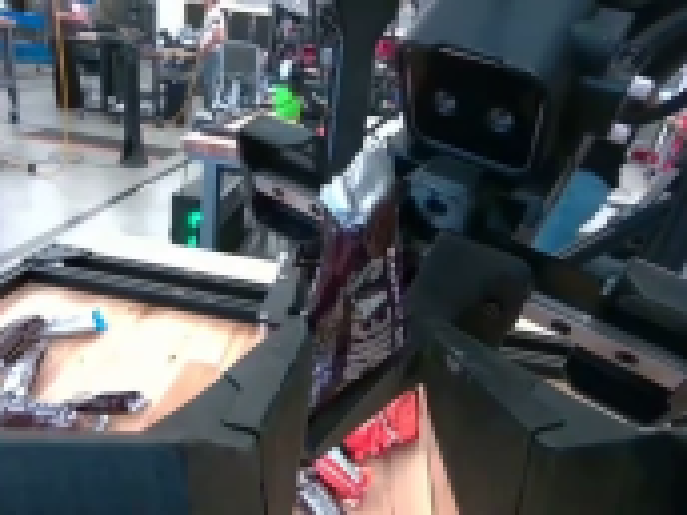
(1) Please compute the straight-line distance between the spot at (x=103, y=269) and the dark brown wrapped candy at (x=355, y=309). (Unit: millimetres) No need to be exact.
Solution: Around 604 mm.
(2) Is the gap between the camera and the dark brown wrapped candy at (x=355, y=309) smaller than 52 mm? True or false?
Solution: False
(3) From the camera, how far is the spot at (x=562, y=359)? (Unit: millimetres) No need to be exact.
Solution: Depth: 578 mm.
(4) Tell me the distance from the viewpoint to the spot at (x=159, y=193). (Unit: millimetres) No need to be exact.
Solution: About 3602 mm from the camera.
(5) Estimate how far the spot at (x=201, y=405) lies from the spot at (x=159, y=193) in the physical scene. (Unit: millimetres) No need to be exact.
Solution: Around 3852 mm, point to point.
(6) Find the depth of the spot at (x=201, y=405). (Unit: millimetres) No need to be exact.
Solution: Roughly 64 mm.
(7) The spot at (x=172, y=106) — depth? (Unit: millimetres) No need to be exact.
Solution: About 5165 mm.
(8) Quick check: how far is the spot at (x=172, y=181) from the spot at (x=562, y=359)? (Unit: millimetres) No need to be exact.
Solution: Roughly 3867 mm in a straight line.
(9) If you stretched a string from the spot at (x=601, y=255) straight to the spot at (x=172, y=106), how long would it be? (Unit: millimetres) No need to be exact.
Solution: Close to 5430 mm.
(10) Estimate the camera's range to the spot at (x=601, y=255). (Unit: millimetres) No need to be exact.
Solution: 505 mm or so.
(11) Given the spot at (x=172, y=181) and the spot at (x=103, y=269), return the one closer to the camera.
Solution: Looks like the spot at (x=103, y=269).
